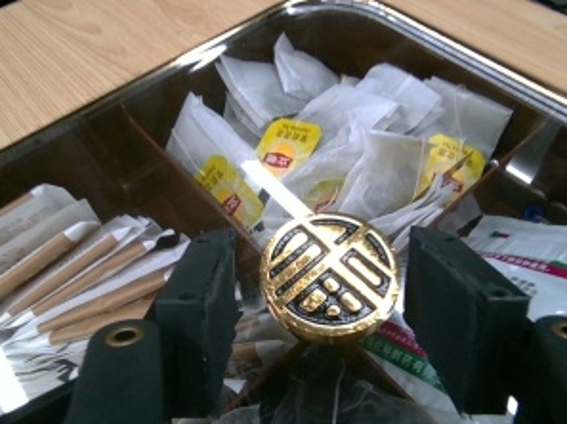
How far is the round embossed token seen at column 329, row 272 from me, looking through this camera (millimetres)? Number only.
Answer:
92
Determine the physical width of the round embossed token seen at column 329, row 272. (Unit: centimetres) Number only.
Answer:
3.0
